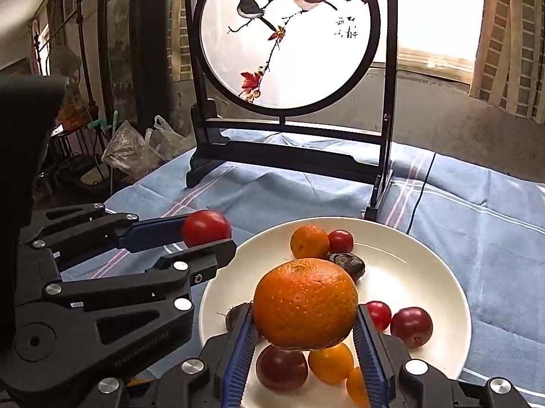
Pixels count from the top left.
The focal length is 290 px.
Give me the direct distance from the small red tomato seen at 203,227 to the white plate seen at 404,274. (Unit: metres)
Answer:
About 0.229 m
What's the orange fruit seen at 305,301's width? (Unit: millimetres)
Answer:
About 39 mm
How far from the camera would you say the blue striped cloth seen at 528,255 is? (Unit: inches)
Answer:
About 13.1 in
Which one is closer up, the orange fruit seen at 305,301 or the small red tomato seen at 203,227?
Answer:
The orange fruit
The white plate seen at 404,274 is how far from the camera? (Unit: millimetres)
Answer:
About 310 mm
